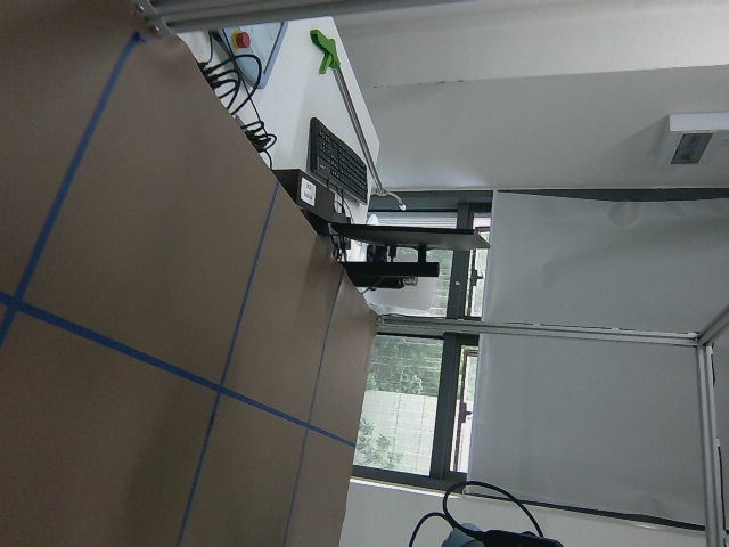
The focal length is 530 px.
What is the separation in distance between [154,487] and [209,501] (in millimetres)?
147

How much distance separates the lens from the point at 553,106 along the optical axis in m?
2.463

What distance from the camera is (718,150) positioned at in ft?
8.202

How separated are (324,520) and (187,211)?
0.910 meters

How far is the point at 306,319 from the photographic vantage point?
115.2 centimetres

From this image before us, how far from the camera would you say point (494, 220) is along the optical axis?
3176 millimetres

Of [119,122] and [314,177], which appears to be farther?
[314,177]

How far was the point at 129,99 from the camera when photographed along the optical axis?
0.623m

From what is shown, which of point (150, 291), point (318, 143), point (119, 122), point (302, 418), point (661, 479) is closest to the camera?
point (119, 122)

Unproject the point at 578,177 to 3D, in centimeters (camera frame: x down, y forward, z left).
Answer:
(-55.6, 298.2, -120.4)

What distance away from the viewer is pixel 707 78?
2.163 meters

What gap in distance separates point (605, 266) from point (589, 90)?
1020 mm

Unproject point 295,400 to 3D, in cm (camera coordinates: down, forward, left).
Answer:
(26.5, 112.0, 14.6)

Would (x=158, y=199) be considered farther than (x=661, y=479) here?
No

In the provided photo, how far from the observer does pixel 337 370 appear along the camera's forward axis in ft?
4.453

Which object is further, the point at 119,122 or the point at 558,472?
the point at 558,472

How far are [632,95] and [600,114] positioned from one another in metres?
0.169

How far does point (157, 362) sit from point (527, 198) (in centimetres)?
282.7

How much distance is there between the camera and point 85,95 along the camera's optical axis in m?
0.564

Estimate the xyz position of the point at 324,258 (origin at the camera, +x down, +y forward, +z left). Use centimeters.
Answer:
(-4.1, 122.7, 9.4)

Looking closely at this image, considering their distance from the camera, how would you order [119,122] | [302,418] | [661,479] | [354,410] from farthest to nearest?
1. [661,479]
2. [354,410]
3. [302,418]
4. [119,122]

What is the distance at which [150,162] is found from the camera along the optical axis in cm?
66.4

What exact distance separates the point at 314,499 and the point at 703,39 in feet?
7.553
